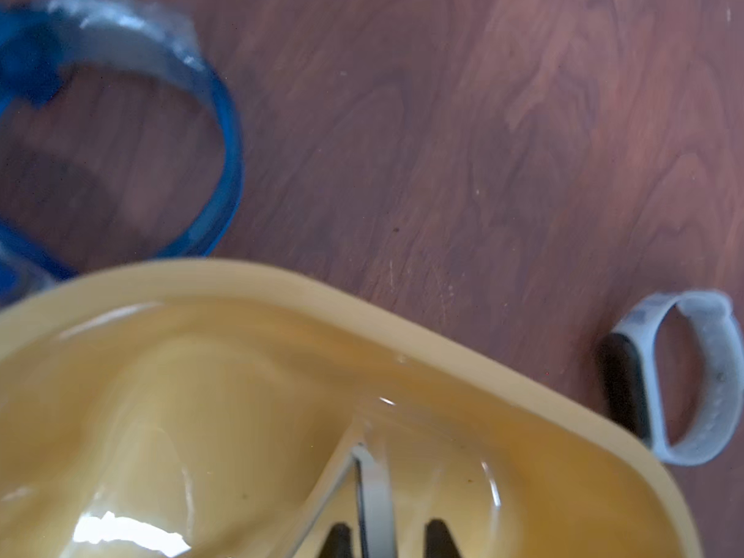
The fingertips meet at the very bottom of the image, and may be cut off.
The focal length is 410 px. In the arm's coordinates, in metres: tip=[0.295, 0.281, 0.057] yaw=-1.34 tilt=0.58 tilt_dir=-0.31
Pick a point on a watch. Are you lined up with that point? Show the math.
Watch: pixel (376, 511)
Spot straight below the gripper: (394, 549)
Offset right in the image ~ -0.006 m
Offset up in the image ~ 0.011 m
Image right, in the arm's axes = (cos(yaw), sin(yaw)) = (cos(-1.34), sin(-1.34)) = (0.229, -0.973)
Image up, in the arm's axes = (-sin(yaw), cos(yaw)) = (0.973, 0.229)
Move = offset right * image right + offset up * image up = -0.006 * (0.229, -0.973) + 0.011 * (0.973, 0.229) = (0.009, 0.008) m
Goal = tip + move = (0.295, 0.281) + (0.009, 0.008) = (0.304, 0.289) m
Length of the move = sqrt(0.009**2 + 0.008**2) = 0.012 m
Lined up (within 0.02 m)? 0.012 < 0.02, so yes
